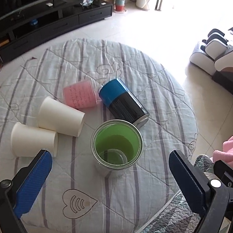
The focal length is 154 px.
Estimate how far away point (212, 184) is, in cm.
6.4
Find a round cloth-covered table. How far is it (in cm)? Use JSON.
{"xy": [138, 194], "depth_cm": 26.6}
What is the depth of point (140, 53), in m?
0.47
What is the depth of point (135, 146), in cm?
20.3
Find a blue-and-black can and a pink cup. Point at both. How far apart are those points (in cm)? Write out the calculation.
Blue-and-black can: at (124, 103), depth ≈ 30.6 cm
Pink cup: at (80, 95), depth ≈ 32.1 cm
Gap across the image ≈ 9.2 cm
Depth gap = 32.1 − 30.6 = 1.5 cm
Straight-line distance = √(gap across the image² + depth gap²) = √(9.2² + 1.5²) = 9.3 cm
